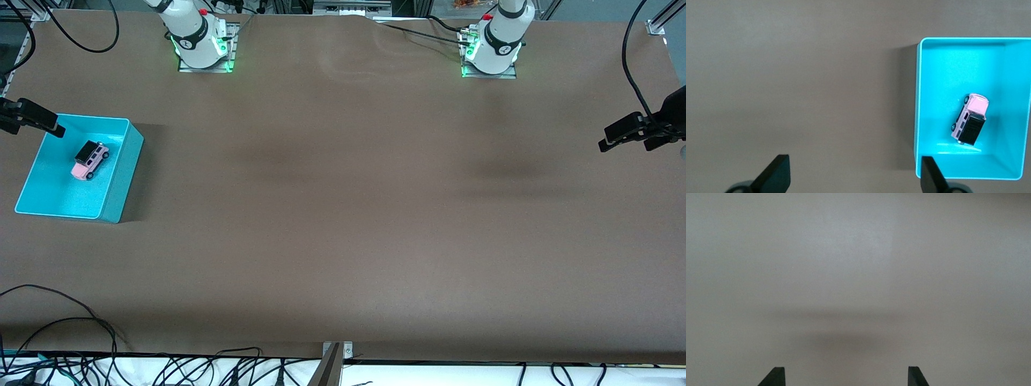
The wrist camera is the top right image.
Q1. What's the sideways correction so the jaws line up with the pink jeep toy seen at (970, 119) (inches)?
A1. 9.7 right

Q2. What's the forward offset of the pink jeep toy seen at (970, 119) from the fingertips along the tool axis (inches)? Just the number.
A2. 14.0

